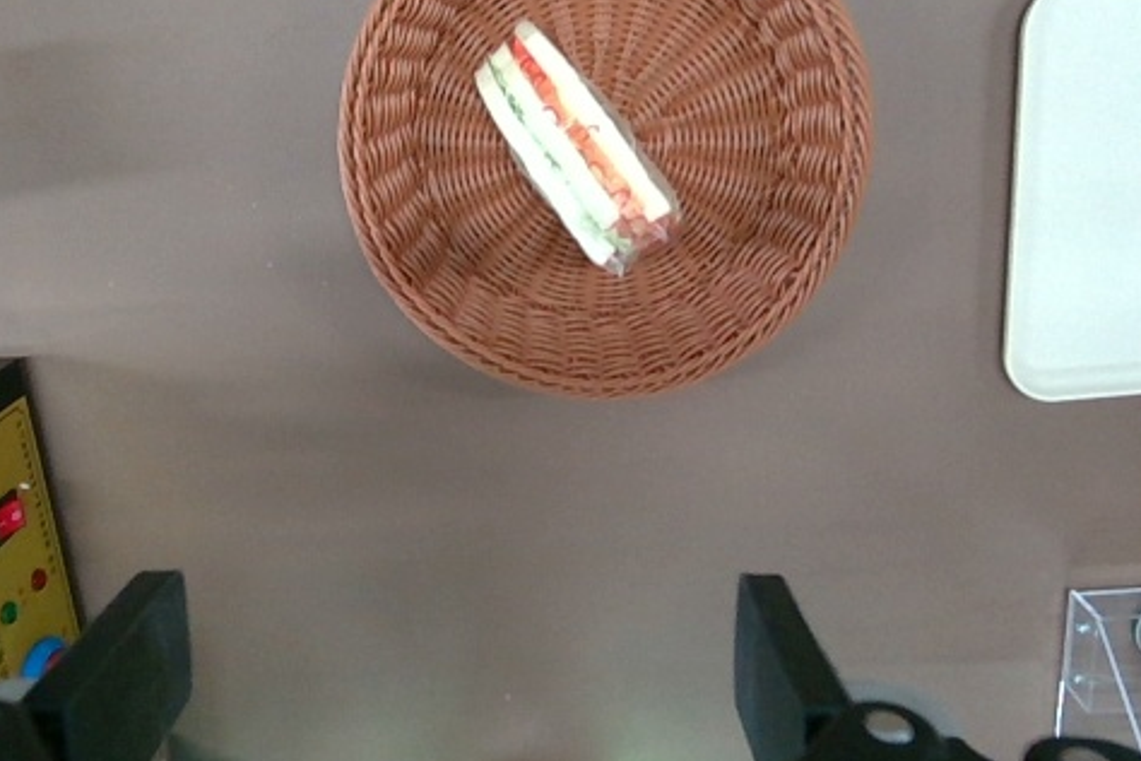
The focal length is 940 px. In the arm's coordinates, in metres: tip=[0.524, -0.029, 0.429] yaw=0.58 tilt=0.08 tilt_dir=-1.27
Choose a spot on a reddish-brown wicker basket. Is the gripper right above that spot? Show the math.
Reddish-brown wicker basket: pixel (684, 1)
Where the gripper would land: (528, 213)
Gap right in the picture ~ 0.091 m
Gap up in the picture ~ 0.122 m
Picture right, in the arm's axes = (cos(yaw), sin(yaw)) = (cos(0.58), sin(0.58)) = (0.836, 0.548)
Picture up, in the arm's axes = (-sin(yaw), cos(yaw)) = (-0.548, 0.836)
Move = gap right * picture right + gap up * picture up = 0.091 * (0.836, 0.548) + 0.122 * (-0.548, 0.836) = (0.009, 0.152) m
New position = tip + move = (0.524, -0.029) + (0.009, 0.152) = (0.533, 0.123) m
Distance to move = sqrt(0.009**2 + 0.152**2) = 0.152 m
Lined up (within 0.02 m)? 0.152 >= 0.02, so no
